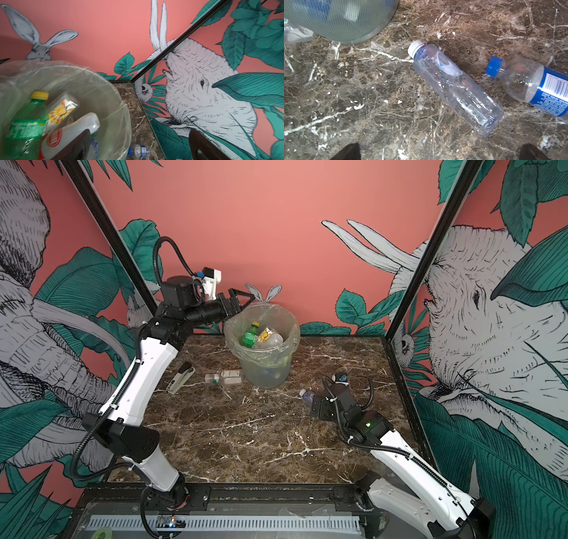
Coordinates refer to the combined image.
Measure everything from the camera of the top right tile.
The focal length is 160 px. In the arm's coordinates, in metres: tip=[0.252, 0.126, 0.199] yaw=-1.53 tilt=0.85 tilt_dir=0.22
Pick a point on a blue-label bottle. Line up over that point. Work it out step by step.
Blue-label bottle: pixel (551, 88)
Where the gripper would land: (460, 135)
Offset right in the image ≈ 0.126 m
Offset up in the image ≈ 0.056 m
Image right, in the arm's axes = (cos(yaw), sin(yaw)) = (cos(-1.53), sin(-1.53)) = (0.041, -0.999)
Image up, in the arm's axes = (-sin(yaw), cos(yaw)) = (0.999, 0.041)
Move = offset right · image right + offset up · image up = 0.126 · (0.041, -0.999) + 0.056 · (0.999, 0.041) = (0.061, -0.124) m
Target = tip + move = (0.252, 0.126) + (0.061, -0.124) = (0.313, 0.002) m
Length of the move = √(0.061² + (-0.124)²) = 0.138 m
Lined up to begin with (within 0.02 m)? 0.138 ≥ 0.02, so no
